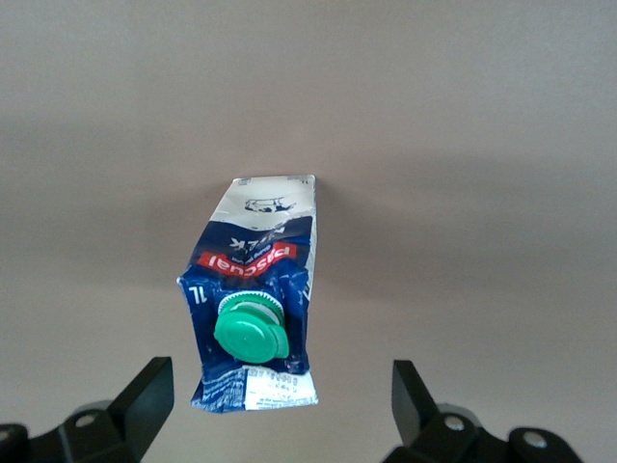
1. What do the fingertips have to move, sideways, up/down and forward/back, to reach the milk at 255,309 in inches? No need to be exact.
Left: 1 in, up: 1 in and forward: 0 in.
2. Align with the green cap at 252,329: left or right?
Left.
